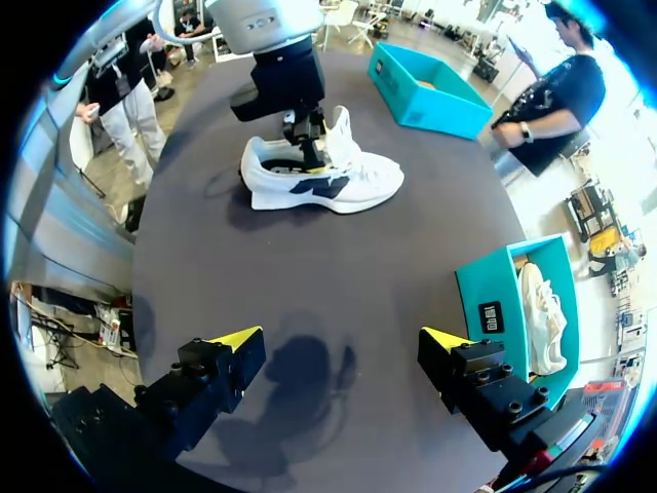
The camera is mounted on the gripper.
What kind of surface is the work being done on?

It is a dark grey tabletop.

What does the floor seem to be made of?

Smooth concrete

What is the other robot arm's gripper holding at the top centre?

Shoe

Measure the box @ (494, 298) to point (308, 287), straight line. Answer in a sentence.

I'd say 0.310 m.

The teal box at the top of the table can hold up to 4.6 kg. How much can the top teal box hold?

Up to 4.6 kg

